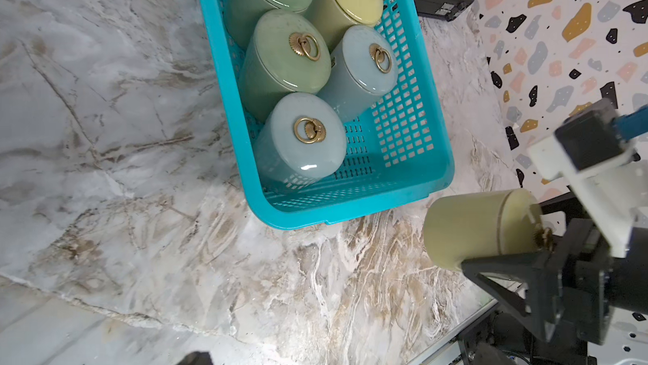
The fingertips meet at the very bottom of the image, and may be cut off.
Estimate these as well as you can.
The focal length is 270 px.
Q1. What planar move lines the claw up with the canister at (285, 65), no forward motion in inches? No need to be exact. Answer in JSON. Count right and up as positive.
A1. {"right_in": -2, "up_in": 3}

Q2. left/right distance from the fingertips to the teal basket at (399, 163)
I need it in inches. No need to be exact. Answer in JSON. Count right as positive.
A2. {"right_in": 3}

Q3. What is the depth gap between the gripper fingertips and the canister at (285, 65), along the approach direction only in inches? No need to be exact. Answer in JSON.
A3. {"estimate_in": 9}

